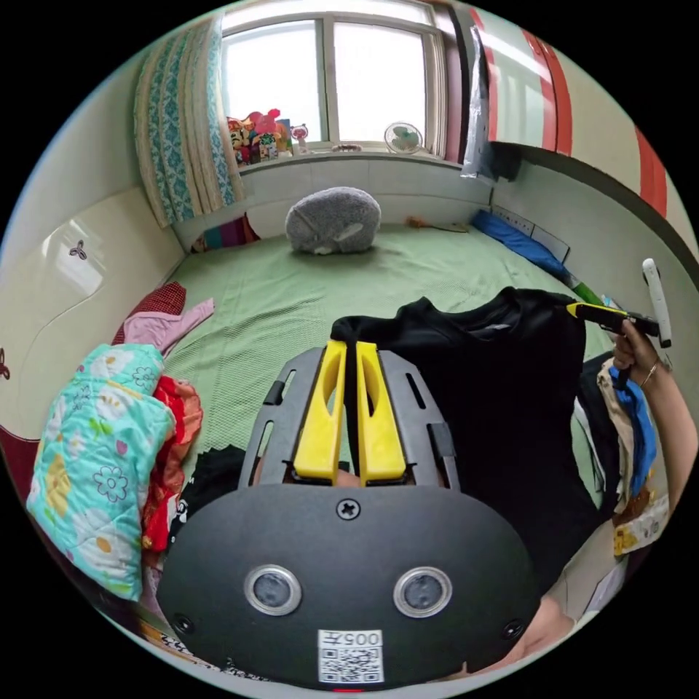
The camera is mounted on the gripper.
camera to the spot at x=314, y=197 distance pls
A rough figure will do. -> 29 in
Is the spot at x=295, y=282 more than 40 in from where the picture was taken? Write 1 for yes and 0 for no. -> 0
What's the z-distance of the spot at x=502, y=210 from the camera? A rough figure will do. -> 45 in
Say which is nearer to the lens: the spot at x=191, y=354 or the spot at x=419, y=279. -> the spot at x=191, y=354
Find the depth of the spot at x=373, y=220. A rough figure will do. -> 32 in
Tell me how far into the scene the spot at x=267, y=245 sits, measured from the camera. A rough figure will do. -> 42 in
